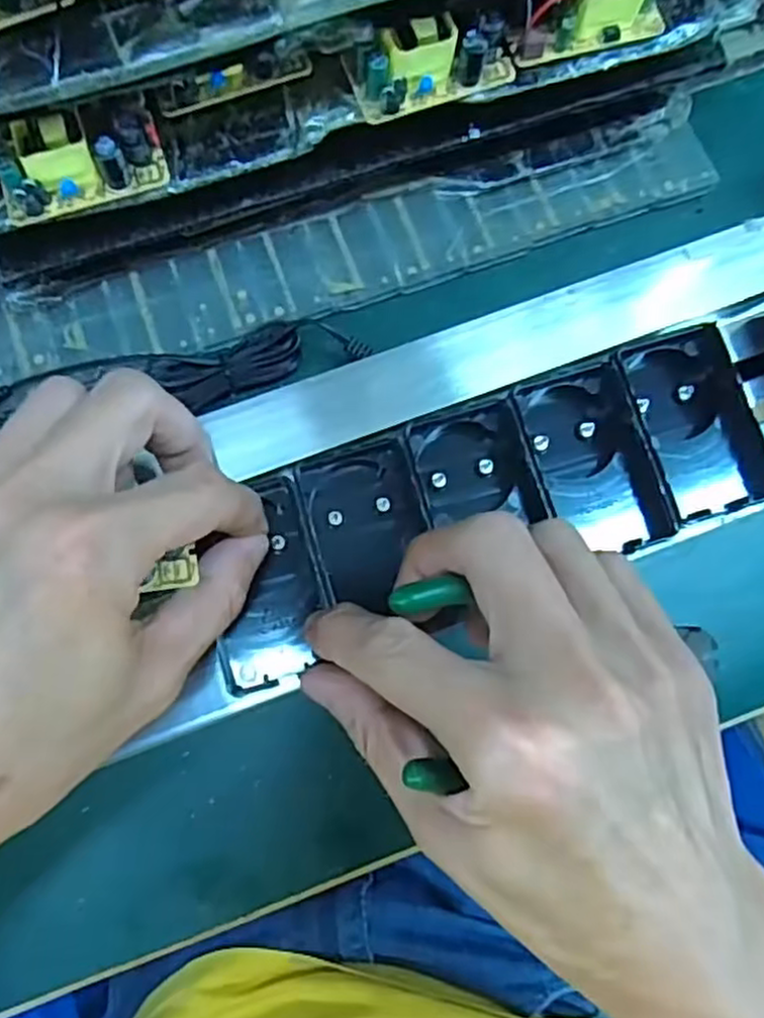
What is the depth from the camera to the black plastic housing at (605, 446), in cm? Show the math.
Opposite edges: (558, 378), (630, 552)
Actual size parallel to the image plane: about 7.3 cm
Size in the image = sqrt((630 - 558)^2 + (552 - 378)^2) = 188 px
Focal length: about 720 px
Depth = focal length * actual size / size in the image = 720 * 7.3 / 188 = 28.0 cm
